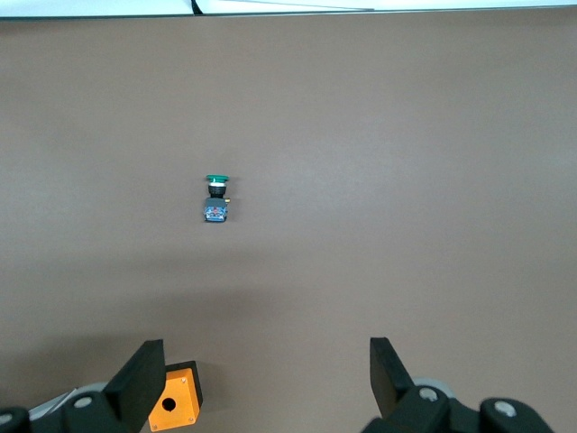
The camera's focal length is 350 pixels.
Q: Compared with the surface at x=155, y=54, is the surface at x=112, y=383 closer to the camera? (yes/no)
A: yes
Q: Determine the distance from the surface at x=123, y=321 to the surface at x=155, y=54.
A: roughly 467 mm
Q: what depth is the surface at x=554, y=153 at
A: roughly 630 mm
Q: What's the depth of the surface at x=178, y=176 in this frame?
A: roughly 604 mm
